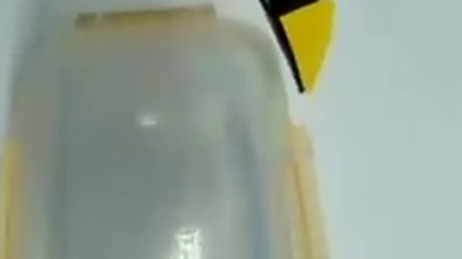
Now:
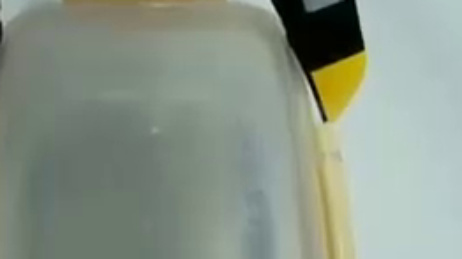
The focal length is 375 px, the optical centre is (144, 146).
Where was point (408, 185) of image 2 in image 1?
out of view
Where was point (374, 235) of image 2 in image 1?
hidden
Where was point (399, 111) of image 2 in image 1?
out of view
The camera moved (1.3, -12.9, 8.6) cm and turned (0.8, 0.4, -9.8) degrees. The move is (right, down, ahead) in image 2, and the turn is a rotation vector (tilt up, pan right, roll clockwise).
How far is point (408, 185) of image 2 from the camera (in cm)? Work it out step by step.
Match in image 1: out of view, so can't triangulate
Estimated depth ≈ 17.1 cm
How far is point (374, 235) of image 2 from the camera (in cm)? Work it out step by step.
Match in image 1: hidden, so can't triangulate
Estimated depth ≈ 16.1 cm
